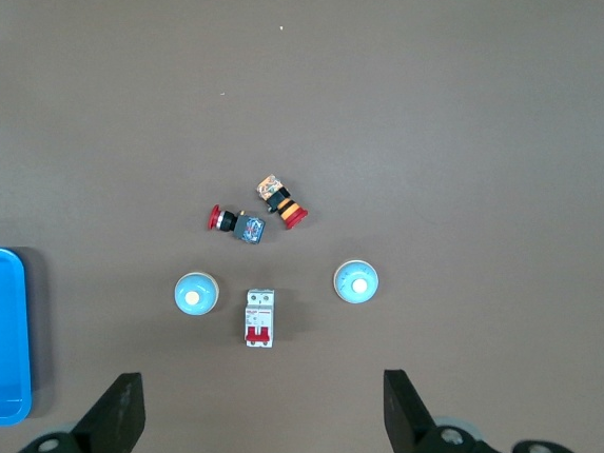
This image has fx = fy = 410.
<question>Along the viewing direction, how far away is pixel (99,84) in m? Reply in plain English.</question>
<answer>Its depth is about 0.591 metres.</answer>
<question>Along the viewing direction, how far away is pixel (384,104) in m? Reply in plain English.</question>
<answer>Its depth is about 0.596 metres.</answer>
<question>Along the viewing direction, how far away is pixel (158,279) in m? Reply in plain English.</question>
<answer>Its depth is about 0.604 metres.</answer>
